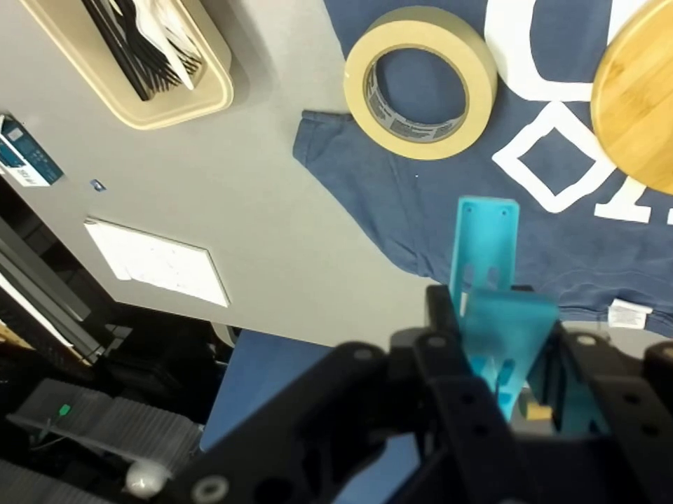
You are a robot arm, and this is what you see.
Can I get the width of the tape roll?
approximately 0.111 m
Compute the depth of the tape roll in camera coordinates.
approximately 0.346 m
